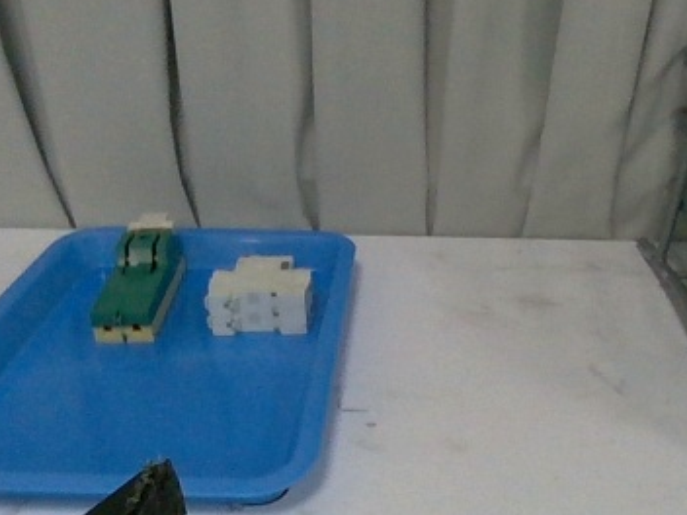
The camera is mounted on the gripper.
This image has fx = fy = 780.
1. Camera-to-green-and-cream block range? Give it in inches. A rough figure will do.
~25 inches
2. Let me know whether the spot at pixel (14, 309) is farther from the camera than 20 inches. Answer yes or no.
Yes
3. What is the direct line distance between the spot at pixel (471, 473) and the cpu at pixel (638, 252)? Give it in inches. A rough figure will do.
No cpu in view
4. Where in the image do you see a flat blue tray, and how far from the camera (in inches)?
(45, 418), 21 inches
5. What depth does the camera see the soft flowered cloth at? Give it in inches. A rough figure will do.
Not in frame
